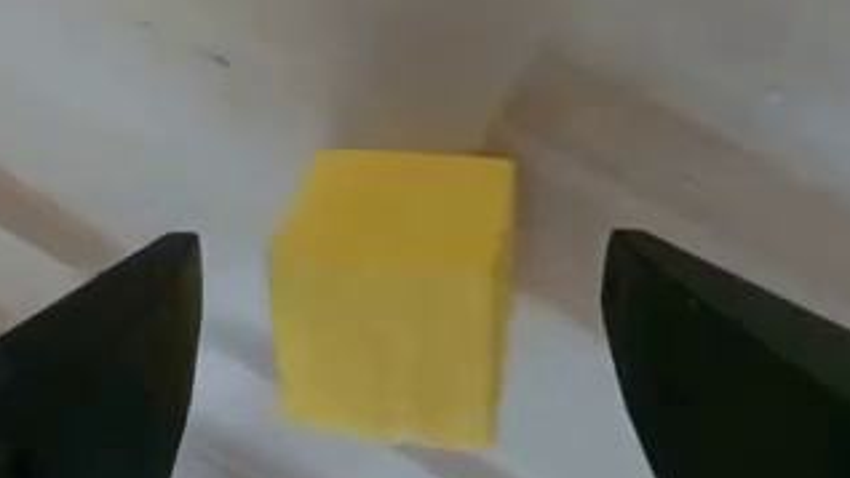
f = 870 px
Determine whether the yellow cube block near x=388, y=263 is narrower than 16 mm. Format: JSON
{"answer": false}

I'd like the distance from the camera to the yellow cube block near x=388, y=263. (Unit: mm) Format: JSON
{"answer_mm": 103}

